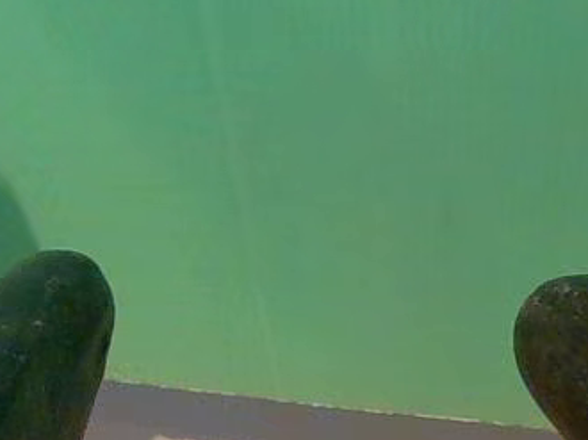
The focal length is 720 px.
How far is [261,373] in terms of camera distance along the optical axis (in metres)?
0.29

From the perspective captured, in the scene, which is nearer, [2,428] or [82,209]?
[2,428]

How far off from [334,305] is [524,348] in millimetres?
160

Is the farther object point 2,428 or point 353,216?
point 353,216

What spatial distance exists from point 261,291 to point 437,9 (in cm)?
11.8

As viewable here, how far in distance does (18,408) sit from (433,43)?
6.22 inches

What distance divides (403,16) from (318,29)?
24 millimetres

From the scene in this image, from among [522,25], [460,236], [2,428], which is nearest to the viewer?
[2,428]

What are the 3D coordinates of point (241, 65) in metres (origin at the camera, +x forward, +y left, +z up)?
(0.212, 0.015, 0.046)

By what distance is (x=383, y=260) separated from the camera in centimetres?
24.0

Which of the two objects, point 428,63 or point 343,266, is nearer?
point 428,63

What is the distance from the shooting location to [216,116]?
0.22m

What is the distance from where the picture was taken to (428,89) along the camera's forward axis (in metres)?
0.20

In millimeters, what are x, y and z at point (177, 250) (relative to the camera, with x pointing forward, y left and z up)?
(260, 42, -11)

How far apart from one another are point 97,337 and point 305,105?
13.7cm

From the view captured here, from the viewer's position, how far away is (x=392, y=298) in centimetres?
24.8

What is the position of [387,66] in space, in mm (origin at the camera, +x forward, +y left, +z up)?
(202, -26, 43)

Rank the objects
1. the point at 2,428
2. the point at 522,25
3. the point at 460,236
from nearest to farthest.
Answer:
the point at 2,428 → the point at 522,25 → the point at 460,236

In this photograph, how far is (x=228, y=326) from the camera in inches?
10.85

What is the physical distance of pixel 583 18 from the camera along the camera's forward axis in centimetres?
18.3

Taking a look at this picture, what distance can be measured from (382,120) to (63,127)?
10.8cm

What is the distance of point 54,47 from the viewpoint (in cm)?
22.4

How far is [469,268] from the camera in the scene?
0.764 feet
